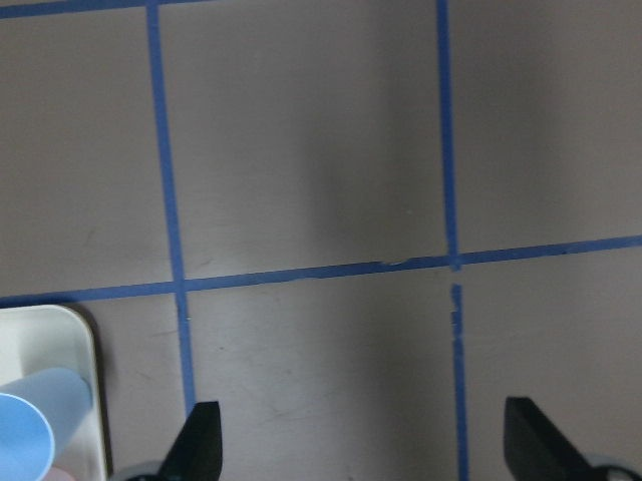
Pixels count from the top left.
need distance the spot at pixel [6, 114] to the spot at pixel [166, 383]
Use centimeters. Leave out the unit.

26.3

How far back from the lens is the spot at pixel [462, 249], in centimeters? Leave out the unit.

41.2

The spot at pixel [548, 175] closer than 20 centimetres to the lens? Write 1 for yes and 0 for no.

0

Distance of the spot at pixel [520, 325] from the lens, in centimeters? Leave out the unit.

42.1

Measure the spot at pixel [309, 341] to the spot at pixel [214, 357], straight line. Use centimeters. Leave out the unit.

8.5

